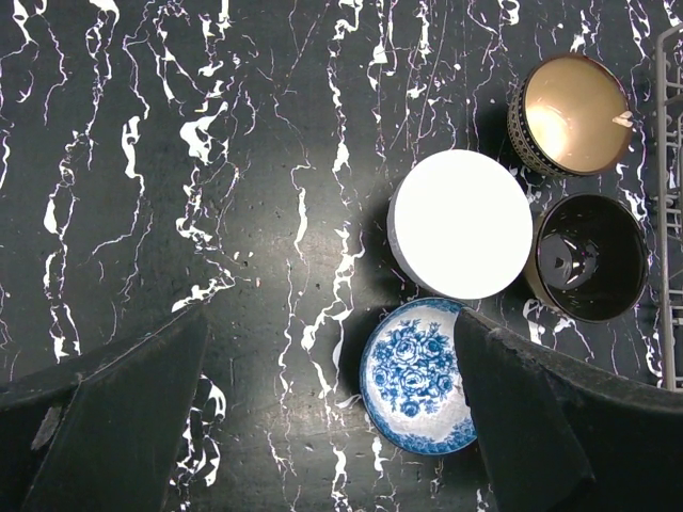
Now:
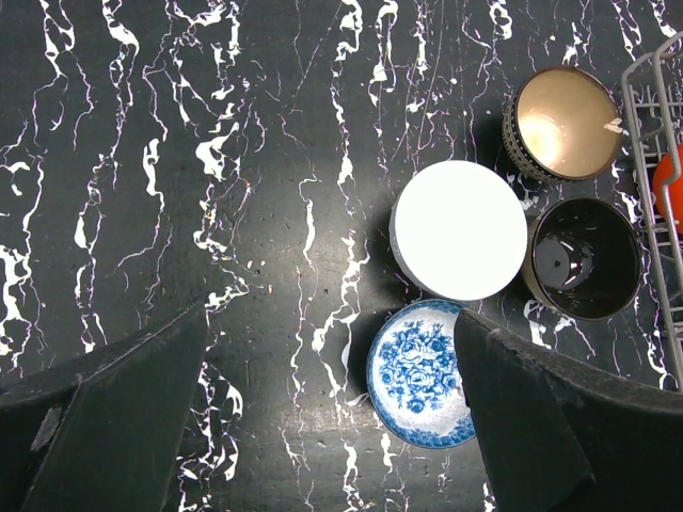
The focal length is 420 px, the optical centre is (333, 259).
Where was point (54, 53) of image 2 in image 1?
[23, 17]
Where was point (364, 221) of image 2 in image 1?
[360, 212]
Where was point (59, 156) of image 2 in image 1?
[27, 131]
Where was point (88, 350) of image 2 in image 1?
[57, 345]
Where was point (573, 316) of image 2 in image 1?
[574, 317]
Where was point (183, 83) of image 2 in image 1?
[167, 57]
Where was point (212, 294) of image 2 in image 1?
[195, 287]
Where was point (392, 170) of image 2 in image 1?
[390, 158]
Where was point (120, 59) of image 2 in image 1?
[97, 26]
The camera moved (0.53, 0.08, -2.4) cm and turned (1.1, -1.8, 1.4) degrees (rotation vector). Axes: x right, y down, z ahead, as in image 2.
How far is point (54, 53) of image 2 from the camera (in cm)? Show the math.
In image 1: (23, 17)
Lens distortion: small
With the camera's turn undone = (23, 17) rotated by (-1.1, 1.8, -1.4) degrees = (41, 40)
Disparity in x = 41 - 54 = -13 px
Pixels from centre = 41 - 333 = -292 px
Depth = (focal length × move right - pixels from centre × move ahead) / disparity = (420 × 0.53 - (-292) × (-2.4)) / (-13) = (222.6 - 700.8) / (-13) = -478.2 / (-13) = 36.8 cm
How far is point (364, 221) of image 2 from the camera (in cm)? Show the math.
In image 1: (360, 212)
Lens distortion: small
With the camera's turn undone = (360, 212) rotated by (-1.1, 1.8, -1.4) degrees = (372, 219)
Disparity in x = 372 - 364 = 8 px, too small to triangulate
Depth by eye ≈ 39.8 cm
